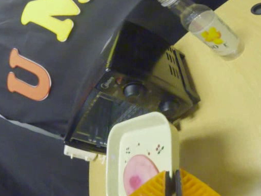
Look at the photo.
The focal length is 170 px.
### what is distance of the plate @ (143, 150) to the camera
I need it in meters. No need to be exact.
approx. 0.19 meters

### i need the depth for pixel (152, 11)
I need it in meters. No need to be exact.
approx. 0.52 meters

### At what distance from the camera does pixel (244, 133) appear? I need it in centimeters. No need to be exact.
approx. 19 centimeters

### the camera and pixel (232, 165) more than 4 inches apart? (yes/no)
yes

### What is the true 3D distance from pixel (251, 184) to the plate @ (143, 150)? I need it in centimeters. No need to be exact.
approx. 16 centimeters

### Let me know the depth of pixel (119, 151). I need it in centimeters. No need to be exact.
approx. 24 centimeters

